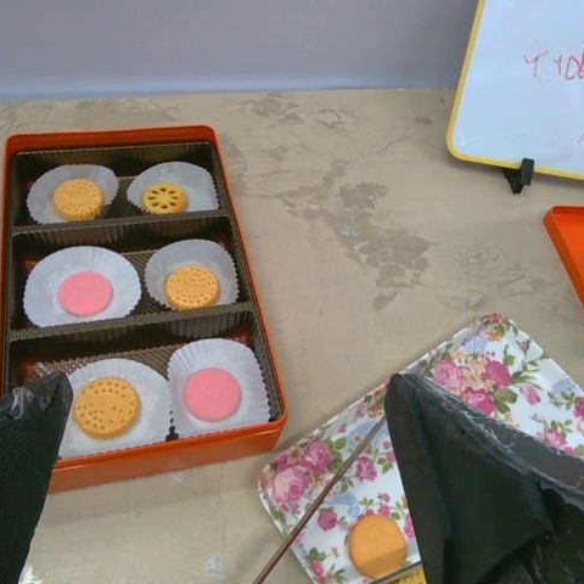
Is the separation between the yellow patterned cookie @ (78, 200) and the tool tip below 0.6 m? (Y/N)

Y

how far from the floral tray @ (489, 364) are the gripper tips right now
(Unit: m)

0.396 m

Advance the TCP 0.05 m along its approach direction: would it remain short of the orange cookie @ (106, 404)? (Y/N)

Y

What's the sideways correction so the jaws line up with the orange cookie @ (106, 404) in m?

left by 0.114 m

